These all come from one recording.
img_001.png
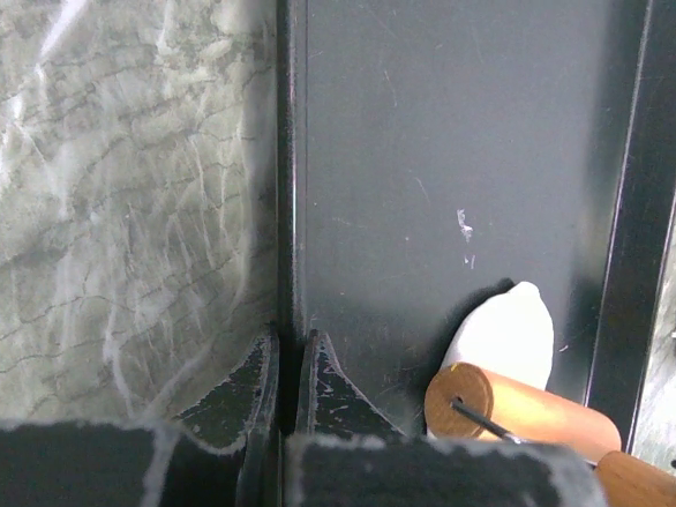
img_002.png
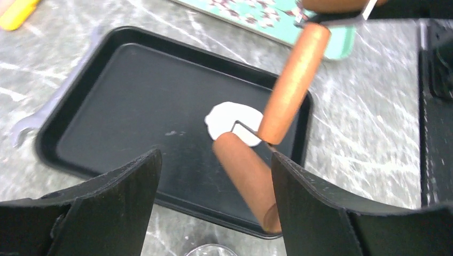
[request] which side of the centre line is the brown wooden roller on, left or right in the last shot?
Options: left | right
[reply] right
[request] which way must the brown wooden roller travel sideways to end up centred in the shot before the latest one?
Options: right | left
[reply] left
